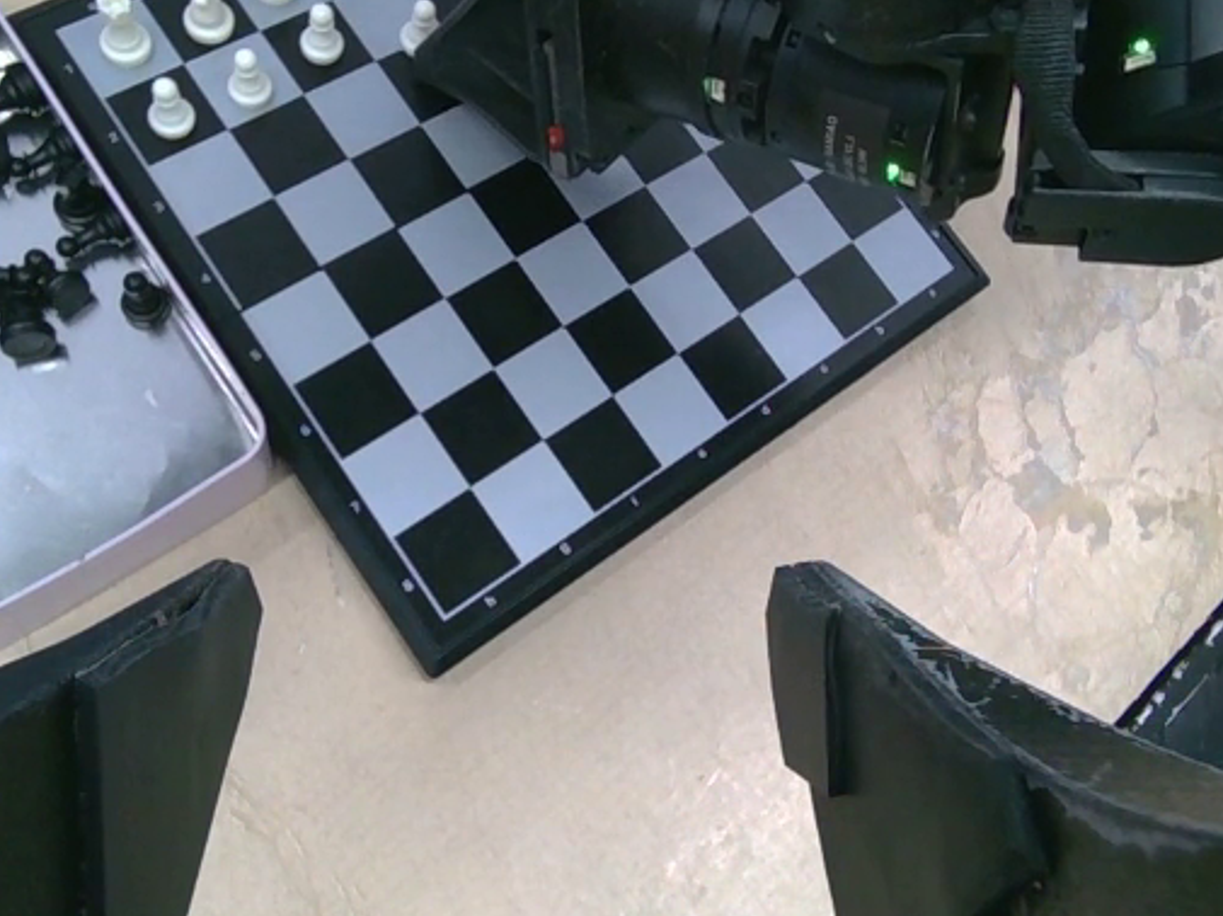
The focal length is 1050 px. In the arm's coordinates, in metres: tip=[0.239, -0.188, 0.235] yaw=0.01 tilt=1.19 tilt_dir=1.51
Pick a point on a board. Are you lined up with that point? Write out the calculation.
Board: at (524, 345)
Where the gripper would land if lowered vertically: (423, 706)
Error right in the image: about 0.027 m
Error up in the image: about 0.127 m
Image right, in the arm's axes = (cos(yaw), sin(yaw)) = (cos(0.01), sin(0.01)) = (1.000, 0.010)
Image up, in the arm's axes = (-sin(yaw), cos(yaw)) = (-0.010, 1.000)
Move = error right * image right + error up * image up = 0.027 * (1.000, 0.010) + 0.127 * (-0.010, 1.000) = (0.026, 0.127) m
Goal = tip + move = (0.239, -0.188) + (0.026, 0.127) = (0.265, -0.061) m
Distance to move = sqrt(0.026^2 + 0.127^2) = 0.130 m
Lined up (within 0.02 m)? 0.130 >= 0.02, so no
